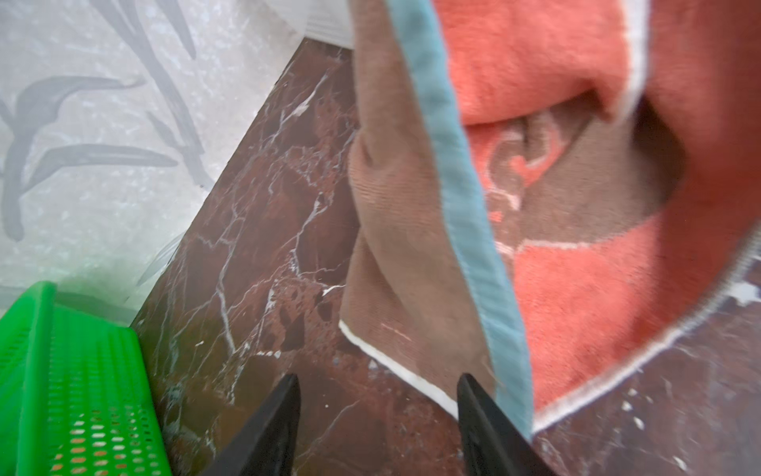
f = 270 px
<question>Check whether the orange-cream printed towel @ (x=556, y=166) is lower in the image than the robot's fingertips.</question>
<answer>No.</answer>
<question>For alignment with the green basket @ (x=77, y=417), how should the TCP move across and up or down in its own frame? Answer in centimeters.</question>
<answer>Aligning the claw with the green basket @ (x=77, y=417) in the end effector's frame takes 21.9 centimeters to the left and 11.0 centimeters down.</answer>
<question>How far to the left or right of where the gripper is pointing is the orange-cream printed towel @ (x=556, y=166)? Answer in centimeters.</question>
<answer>9.7 centimeters to the right to line up with the orange-cream printed towel @ (x=556, y=166).</answer>
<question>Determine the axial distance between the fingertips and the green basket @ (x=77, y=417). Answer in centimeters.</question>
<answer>Roughly 6.1 centimeters ahead of the tips.</answer>
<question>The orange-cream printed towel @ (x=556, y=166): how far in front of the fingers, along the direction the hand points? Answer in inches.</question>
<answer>Approximately 3.2 inches.</answer>
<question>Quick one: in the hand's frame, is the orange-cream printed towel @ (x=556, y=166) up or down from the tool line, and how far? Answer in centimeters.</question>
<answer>In the end effector's frame, the vertical correction needed to align with the orange-cream printed towel @ (x=556, y=166) is 5.5 centimeters up.</answer>
